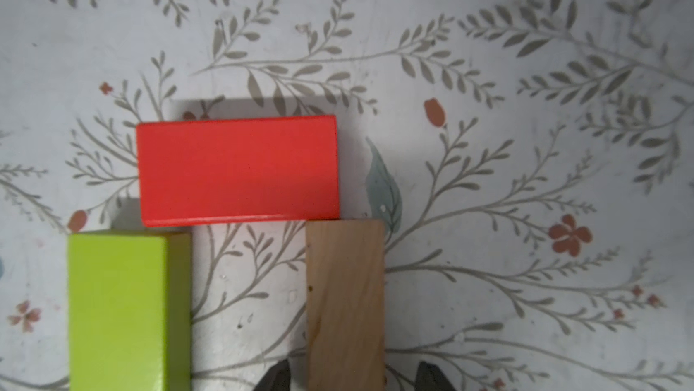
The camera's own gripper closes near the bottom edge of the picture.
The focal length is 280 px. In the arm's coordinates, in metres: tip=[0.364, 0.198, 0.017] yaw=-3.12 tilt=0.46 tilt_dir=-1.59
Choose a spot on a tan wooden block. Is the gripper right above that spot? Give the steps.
Tan wooden block: pixel (346, 343)
Spot straight below the gripper: (359, 379)
Offset right in the image ~ -0.005 m
Offset up in the image ~ 0.016 m
Image right, in the arm's axes = (cos(yaw), sin(yaw)) = (cos(-3.12), sin(-3.12)) = (-1.000, -0.022)
Image up, in the arm's axes = (-sin(yaw), cos(yaw)) = (0.022, -1.000)
Move = offset right * image right + offset up * image up = -0.005 * (-1.000, -0.022) + 0.016 * (0.022, -1.000) = (0.005, -0.016) m
Target = tip + move = (0.364, 0.198) + (0.005, -0.016) = (0.369, 0.182) m
Distance to move = sqrt(0.005**2 + (-0.016)**2) = 0.017 m
Lined up (within 0.02 m)? 0.017 < 0.02, so yes
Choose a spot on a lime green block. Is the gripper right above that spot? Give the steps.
Lime green block: pixel (122, 334)
Spot straight below the gripper: (359, 379)
Offset right in the image ~ -0.074 m
Offset up in the image ~ 0.018 m
Image right, in the arm's axes = (cos(yaw), sin(yaw)) = (cos(-3.12), sin(-3.12)) = (-1.000, -0.022)
Image up, in the arm's axes = (-sin(yaw), cos(yaw)) = (0.022, -1.000)
Move = offset right * image right + offset up * image up = -0.074 * (-1.000, -0.022) + 0.018 * (0.022, -1.000) = (0.074, -0.016) m
Target = tip + move = (0.364, 0.198) + (0.074, -0.016) = (0.438, 0.182) m
Distance to move = sqrt(0.074**2 + (-0.016)**2) = 0.076 m
Lined up (within 0.02 m)? 0.076 >= 0.02, so no
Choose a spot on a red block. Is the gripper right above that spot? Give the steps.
Red block: pixel (238, 171)
Spot straight below the gripper: (359, 379)
Offset right in the image ~ -0.038 m
Offset up in the image ~ 0.065 m
Image right, in the arm's axes = (cos(yaw), sin(yaw)) = (cos(-3.12), sin(-3.12)) = (-1.000, -0.022)
Image up, in the arm's axes = (-sin(yaw), cos(yaw)) = (0.022, -1.000)
Move = offset right * image right + offset up * image up = -0.038 * (-1.000, -0.022) + 0.065 * (0.022, -1.000) = (0.039, -0.064) m
Target = tip + move = (0.364, 0.198) + (0.039, -0.064) = (0.403, 0.134) m
Distance to move = sqrt(0.039**2 + (-0.064)**2) = 0.075 m
Lined up (within 0.02 m)? 0.075 >= 0.02, so no
